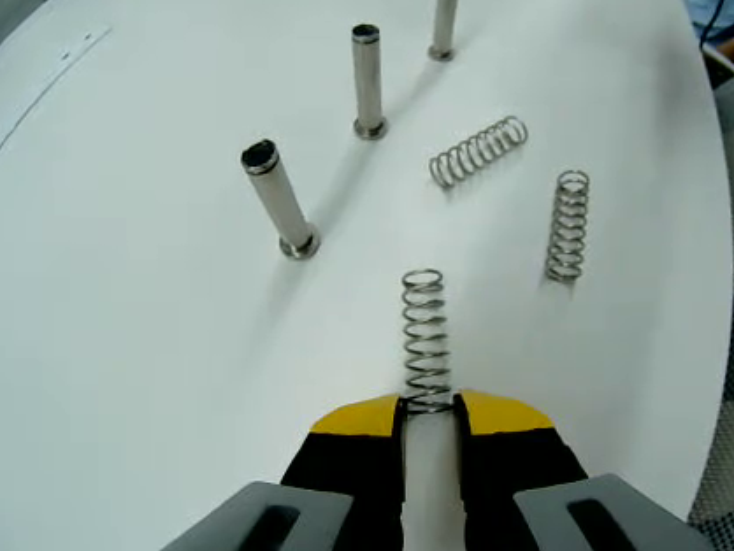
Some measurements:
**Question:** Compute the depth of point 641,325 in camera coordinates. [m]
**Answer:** 0.131 meters

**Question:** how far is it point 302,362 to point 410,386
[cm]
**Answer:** 4.1 centimeters

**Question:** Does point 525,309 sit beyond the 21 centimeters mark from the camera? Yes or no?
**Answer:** No

